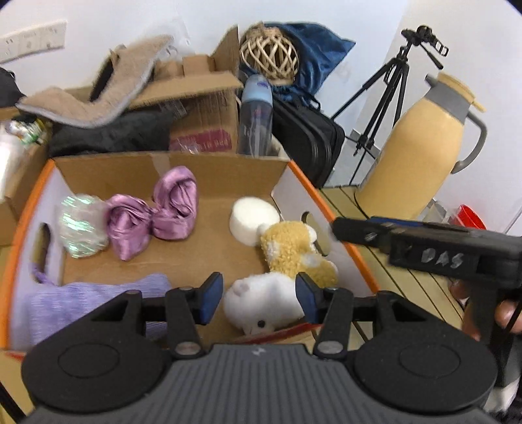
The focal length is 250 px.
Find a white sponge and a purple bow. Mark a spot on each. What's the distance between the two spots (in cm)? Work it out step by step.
White sponge: pixel (253, 216), depth ≈ 28.5 cm
Purple bow: pixel (157, 212), depth ≈ 24.6 cm
Offset across the image ≈ 10.2 cm
Depth offset = 28.5 - 24.6 = 3.9 cm
Straight-line distance = √(offset across the image² + depth offset²) = √(10.2² + 3.9²) = 10.9 cm
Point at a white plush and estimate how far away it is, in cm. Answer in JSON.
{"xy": [261, 302], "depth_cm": 19.0}
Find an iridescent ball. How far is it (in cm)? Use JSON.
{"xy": [81, 225], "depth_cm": 18.8}
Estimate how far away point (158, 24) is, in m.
0.491
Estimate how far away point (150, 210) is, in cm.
24.7
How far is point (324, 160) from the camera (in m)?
0.415
